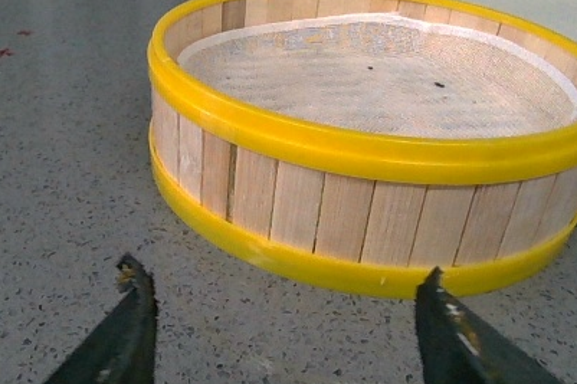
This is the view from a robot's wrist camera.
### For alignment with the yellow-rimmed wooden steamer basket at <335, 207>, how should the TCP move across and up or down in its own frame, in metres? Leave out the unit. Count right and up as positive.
[+0.029, -0.040]

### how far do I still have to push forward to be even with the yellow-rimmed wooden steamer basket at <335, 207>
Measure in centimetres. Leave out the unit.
9.3

